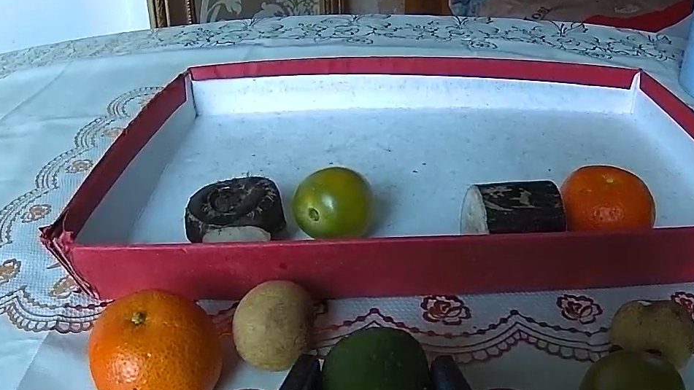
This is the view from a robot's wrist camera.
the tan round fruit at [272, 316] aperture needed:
2.5 centimeters
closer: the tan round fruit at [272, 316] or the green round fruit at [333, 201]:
the tan round fruit
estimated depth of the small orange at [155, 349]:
14.7 centimeters
